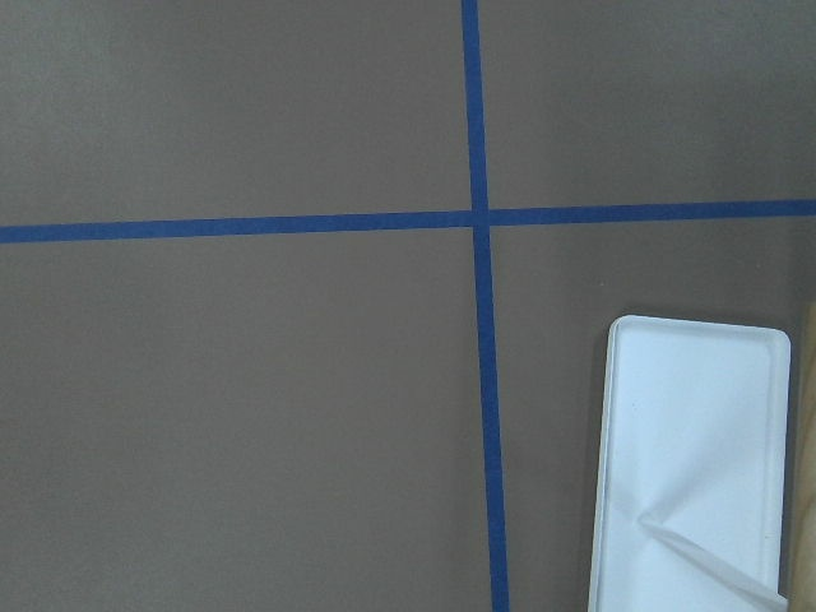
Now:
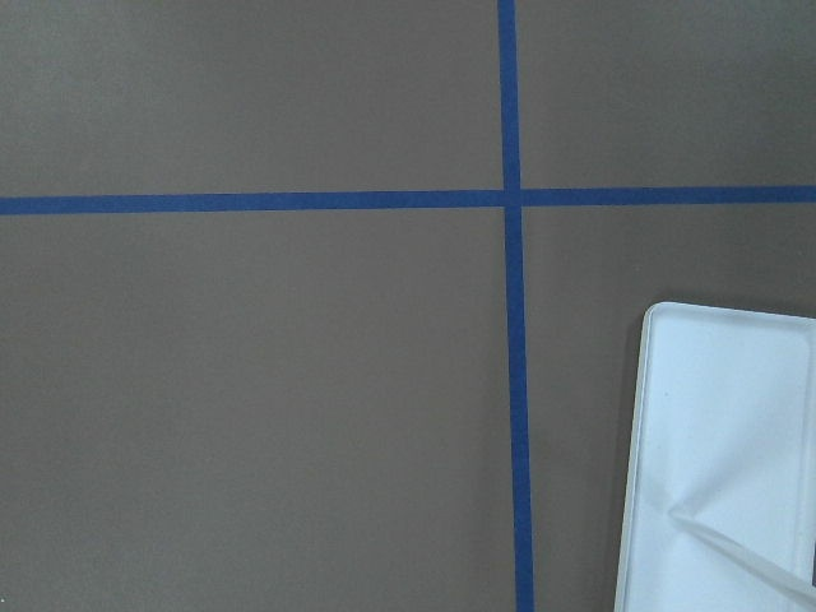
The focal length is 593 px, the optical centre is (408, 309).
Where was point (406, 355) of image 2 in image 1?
[380, 372]
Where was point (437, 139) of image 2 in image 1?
[407, 163]
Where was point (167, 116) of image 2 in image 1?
[146, 146]
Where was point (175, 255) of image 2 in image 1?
[155, 280]
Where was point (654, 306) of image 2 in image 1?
[619, 320]
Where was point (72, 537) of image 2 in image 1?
[58, 556]
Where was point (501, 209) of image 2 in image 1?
[470, 229]
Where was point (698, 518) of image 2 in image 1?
[666, 524]
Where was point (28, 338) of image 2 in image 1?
[14, 363]
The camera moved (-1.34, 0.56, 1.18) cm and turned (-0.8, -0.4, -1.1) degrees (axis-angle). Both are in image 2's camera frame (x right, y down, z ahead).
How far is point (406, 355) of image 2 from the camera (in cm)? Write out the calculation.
Same point in image 1: (380, 372)
Lens distortion: small
Without the rotation = (380, 372) rotated by (0.8, 0.4, 1.1) degrees = (383, 363)
Disparity in x = 383 - 406 = -23 px
Pixels from centre = 383 - 408 = -25 px
Depth = (focal length * move right - pixels from centre * move ahead) / disparity = (593 * (-1.34) - (-25) * 1.18) / (-23) = (-794.62 - (-29.5)) / (-23) = -765.12 / (-23) = 33.3 cm
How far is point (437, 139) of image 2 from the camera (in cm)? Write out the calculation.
Same point in image 1: (407, 163)
Lens distortion: small
Without the rotation = (407, 163) rotated by (0.8, 0.4, 1.1) degrees = (414, 154)
Disparity in x = 414 - 437 = -23 px
Pixels from centre = 414 - 408 = 6 px
Depth = (focal length * move right - pixels from centre * move ahead) / disparity = (593 * (-1.34) - 6 * 1.18) / (-23) = (-794.62 - 7.08) / (-23) = -801.7 / (-23) = 34.9 cm
